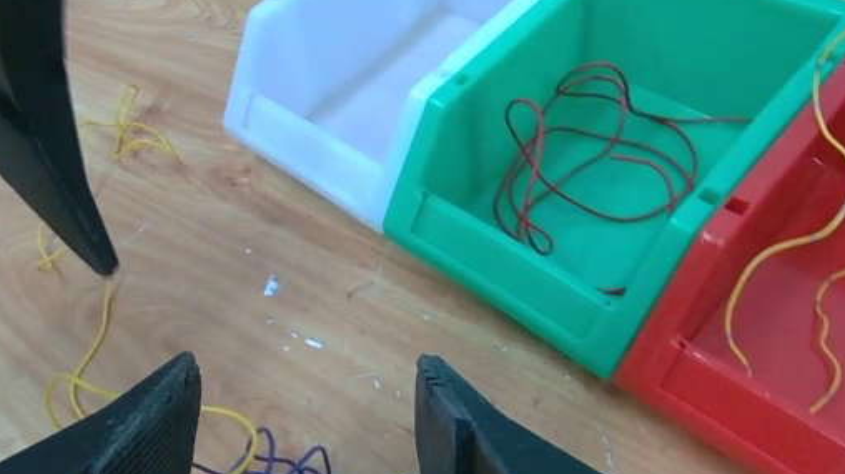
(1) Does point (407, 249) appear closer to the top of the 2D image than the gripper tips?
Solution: Yes.
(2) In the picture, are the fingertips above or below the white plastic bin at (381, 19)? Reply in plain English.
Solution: The fingertips appear below the white plastic bin at (381, 19) in the picture.
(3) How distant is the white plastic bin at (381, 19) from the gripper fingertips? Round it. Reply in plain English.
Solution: From the end effector fingertips to the white plastic bin at (381, 19) it is 0.33 metres.
